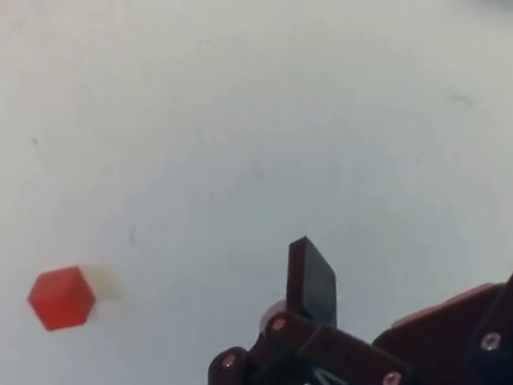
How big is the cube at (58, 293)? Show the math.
True size ≈ 4.2 cm
Edge pixels: (47, 272), (76, 325)
Size in the image = √((76 - 47)² + (325 - 272)²) = 60 px
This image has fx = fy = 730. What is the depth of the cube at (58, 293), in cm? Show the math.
Distance from the camera = focal length · true size / size in the image = 730 · 4.2 / 60 = 51.1 cm
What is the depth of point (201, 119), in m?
0.441
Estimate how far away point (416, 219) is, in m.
0.490
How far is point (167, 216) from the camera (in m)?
0.483
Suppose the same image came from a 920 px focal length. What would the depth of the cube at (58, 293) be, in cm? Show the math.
Distance from the camera = focal length · true size / size in the image = 920 · 4.2 / 60 = 64.4 cm
